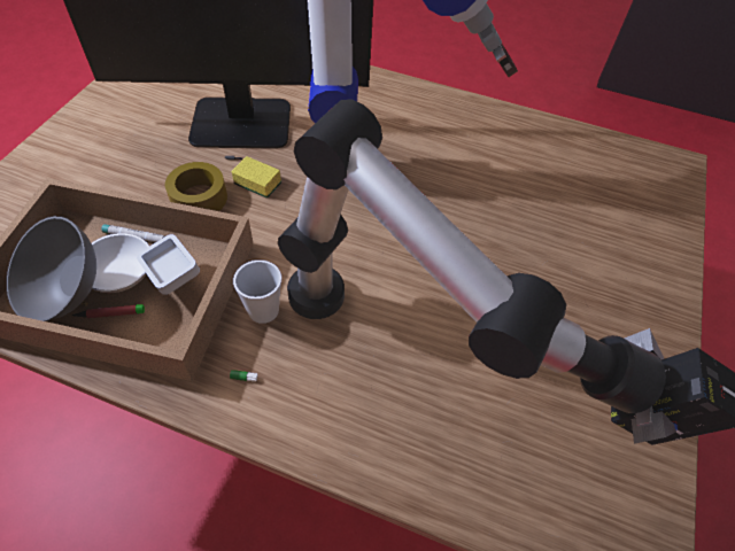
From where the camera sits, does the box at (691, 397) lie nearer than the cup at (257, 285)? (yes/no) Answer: yes
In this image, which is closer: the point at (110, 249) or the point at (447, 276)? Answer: the point at (447, 276)
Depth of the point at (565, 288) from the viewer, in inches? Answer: roughly 41.5 inches
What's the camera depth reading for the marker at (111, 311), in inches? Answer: roughly 37.8 inches
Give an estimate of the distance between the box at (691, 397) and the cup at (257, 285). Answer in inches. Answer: roughly 26.4 inches
